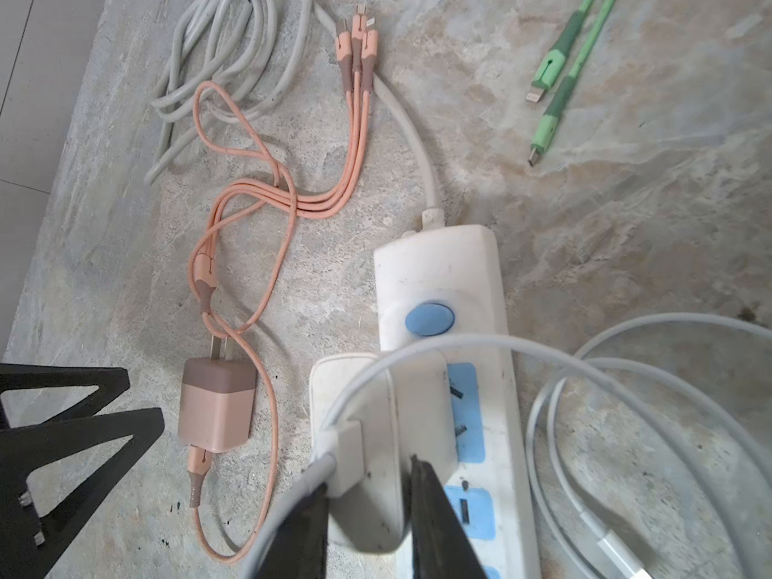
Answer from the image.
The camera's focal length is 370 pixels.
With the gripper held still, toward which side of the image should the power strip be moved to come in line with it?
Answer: Left.
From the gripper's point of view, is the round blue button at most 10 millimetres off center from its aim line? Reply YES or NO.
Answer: NO.
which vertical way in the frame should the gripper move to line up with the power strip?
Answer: Up.
